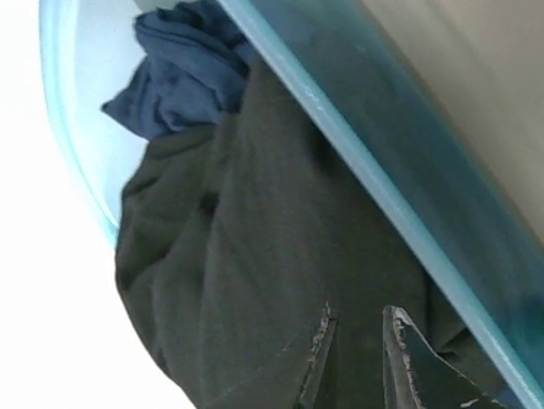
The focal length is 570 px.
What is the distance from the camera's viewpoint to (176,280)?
0.822 ft

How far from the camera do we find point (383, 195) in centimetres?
15.5

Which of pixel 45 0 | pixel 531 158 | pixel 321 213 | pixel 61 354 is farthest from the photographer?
pixel 61 354

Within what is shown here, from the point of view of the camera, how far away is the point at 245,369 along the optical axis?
21.1 centimetres

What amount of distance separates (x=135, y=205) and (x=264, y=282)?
0.13m

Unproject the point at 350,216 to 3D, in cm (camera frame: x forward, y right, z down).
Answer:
(17.6, 2.5, 0.4)

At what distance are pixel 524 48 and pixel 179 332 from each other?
0.574 feet

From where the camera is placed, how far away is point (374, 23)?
0.23m

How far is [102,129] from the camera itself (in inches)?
13.55

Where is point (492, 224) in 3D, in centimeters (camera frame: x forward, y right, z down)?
(19.3, 7.8, 0.7)

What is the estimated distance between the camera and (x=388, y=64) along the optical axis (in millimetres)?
212

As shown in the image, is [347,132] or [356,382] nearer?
[347,132]

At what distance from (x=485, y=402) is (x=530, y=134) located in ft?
0.47

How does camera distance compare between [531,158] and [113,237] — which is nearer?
[531,158]

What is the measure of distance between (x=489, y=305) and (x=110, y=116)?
238mm

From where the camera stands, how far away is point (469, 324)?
0.15m

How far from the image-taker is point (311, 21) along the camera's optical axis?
21.1cm

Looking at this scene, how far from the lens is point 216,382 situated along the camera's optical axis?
0.727 feet

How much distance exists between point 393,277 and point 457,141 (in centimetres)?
6.4

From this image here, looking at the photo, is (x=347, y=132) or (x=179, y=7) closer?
(x=347, y=132)

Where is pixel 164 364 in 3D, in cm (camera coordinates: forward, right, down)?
(26.7, -4.9, 7.4)

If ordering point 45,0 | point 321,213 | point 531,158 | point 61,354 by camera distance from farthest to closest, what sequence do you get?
point 61,354 → point 45,0 → point 531,158 → point 321,213

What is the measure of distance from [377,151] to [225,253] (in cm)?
7.3
